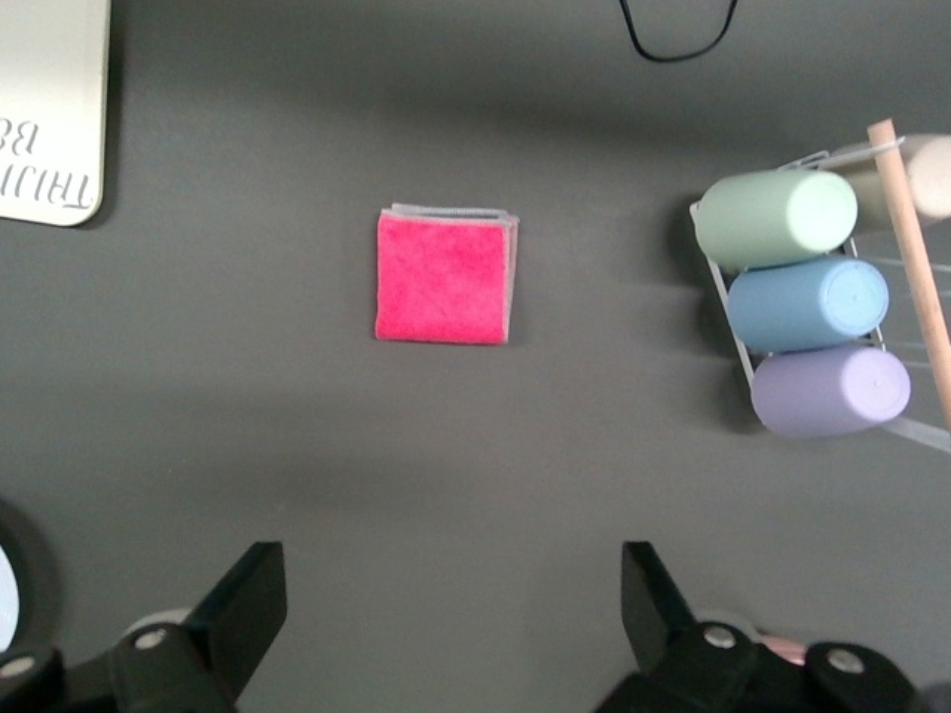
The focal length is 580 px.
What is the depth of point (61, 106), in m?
0.502
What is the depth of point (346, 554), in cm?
57.5
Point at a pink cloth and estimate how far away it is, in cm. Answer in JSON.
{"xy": [443, 259], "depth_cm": 51.5}
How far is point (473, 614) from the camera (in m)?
0.587
